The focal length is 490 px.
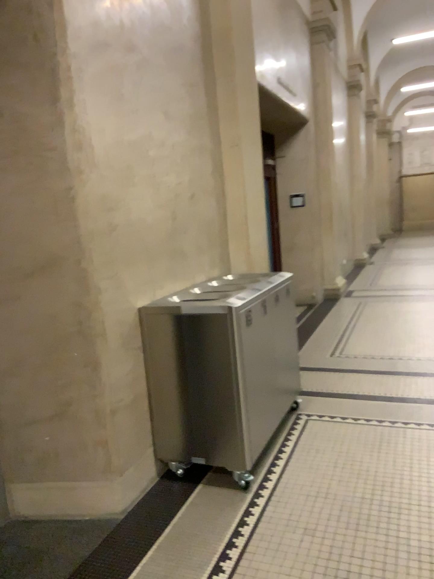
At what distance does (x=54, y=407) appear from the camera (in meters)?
2.42

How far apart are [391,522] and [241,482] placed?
778 millimetres

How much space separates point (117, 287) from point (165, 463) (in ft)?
3.60

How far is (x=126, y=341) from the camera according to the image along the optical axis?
255 centimetres

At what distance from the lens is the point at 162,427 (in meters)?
2.80

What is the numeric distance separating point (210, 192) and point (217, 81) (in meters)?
0.85

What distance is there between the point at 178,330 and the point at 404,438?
5.17 feet

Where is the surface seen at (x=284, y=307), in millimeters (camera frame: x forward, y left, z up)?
(3189, -440, -130)

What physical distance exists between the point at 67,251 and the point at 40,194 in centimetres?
29

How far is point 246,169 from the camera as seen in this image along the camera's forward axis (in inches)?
157

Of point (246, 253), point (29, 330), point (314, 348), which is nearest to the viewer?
point (29, 330)

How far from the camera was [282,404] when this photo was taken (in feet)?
10.6

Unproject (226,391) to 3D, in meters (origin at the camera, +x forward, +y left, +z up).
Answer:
(2.53, -0.04, -0.54)

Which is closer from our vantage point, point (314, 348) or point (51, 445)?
point (51, 445)

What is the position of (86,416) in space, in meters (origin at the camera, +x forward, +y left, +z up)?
(2.41, 0.65, -0.64)

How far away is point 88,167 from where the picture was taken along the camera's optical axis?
7.51 ft

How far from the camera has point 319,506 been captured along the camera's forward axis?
93.7 inches

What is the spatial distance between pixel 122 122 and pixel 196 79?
3.78 feet

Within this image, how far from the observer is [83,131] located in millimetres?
2264

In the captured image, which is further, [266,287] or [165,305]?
[266,287]

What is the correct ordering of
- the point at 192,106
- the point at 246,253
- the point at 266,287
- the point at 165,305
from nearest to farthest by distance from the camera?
the point at 165,305 < the point at 266,287 < the point at 192,106 < the point at 246,253

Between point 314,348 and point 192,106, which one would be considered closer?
point 192,106

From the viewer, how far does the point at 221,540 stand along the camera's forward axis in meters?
2.21
